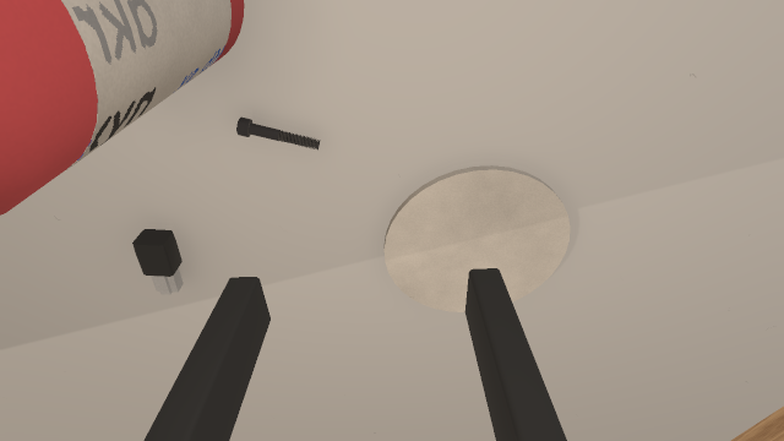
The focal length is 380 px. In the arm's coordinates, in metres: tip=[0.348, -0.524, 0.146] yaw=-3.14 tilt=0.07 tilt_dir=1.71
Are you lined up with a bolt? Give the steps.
Bolt: at (273, 134)
Spot straight below the gripper: (370, 181)
Error right in the picture ≈ -0.039 m
Error up in the picture ≈ 0.028 m
Picture right, in the arm's axes = (cos(yaw), sin(yaw)) = (cos(-3.14), sin(-3.14)) = (-1.000, -0.002)
Picture up, in the arm's axes = (-sin(yaw), cos(yaw)) = (0.002, -1.000)
Move = error right * picture right + error up * picture up = -0.039 * (-1.000, -0.002) + 0.028 * (0.002, -1.000) = (0.039, -0.028) m
Target = tip + move = (0.348, -0.524) + (0.039, -0.028) = (0.387, -0.552) m
Length of the move = sqrt(0.039^2 + (-0.028)^2) = 0.048 m
Lined up (within 0.02 m)? 0.048 >= 0.02, so no
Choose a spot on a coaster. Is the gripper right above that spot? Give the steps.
Coaster: at (475, 234)
Spot straight below the gripper: (370, 181)
Error right in the picture ≈ 0.054 m
Error up in the picture ≈ -0.032 m
Picture right, in the arm's axes = (cos(yaw), sin(yaw)) = (cos(-3.14), sin(-3.14)) = (-1.000, -0.002)
Picture up, in the arm's axes = (-sin(yaw), cos(yaw)) = (0.002, -1.000)
Move = error right * picture right + error up * picture up = 0.054 * (-1.000, -0.002) + (-0.032) * (0.002, -1.000) = (-0.054, 0.032) m
Target = tip + move = (0.348, -0.524) + (-0.054, 0.032) = (0.294, -0.492) m
Length of the move = sqrt((-0.054)^2 + 0.032^2) = 0.063 m
Lined up (within 0.02 m)? 0.063 >= 0.02, so no
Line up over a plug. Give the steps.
Plug: at (159, 259)
Spot straight below the gripper: (370, 181)
Error right in the picture ≈ -0.108 m
Error up in the picture ≈ -0.033 m
Picture right, in the arm's axes = (cos(yaw), sin(yaw)) = (cos(-3.14), sin(-3.14)) = (-1.000, -0.002)
Picture up, in the arm's axes = (-sin(yaw), cos(yaw)) = (0.002, -1.000)
Move = error right * picture right + error up * picture up = -0.108 * (-1.000, -0.002) + (-0.033) * (0.002, -1.000) = (0.108, 0.033) m
Target = tip + move = (0.348, -0.524) + (0.108, 0.033) = (0.456, -0.491) m
Length of the move = sqrt(0.108^2 + 0.033^2) = 0.113 m
Lined up to begin with (within 0.02 m)? 0.113 >= 0.02, so no
